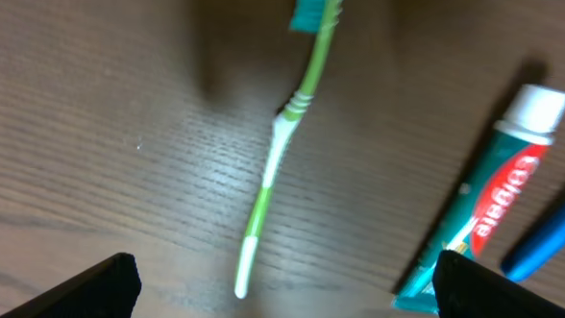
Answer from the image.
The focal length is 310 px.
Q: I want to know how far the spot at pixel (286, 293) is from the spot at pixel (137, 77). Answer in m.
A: 0.153 m
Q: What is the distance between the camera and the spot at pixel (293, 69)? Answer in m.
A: 0.147 m
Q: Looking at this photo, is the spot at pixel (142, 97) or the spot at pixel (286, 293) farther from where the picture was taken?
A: the spot at pixel (286, 293)
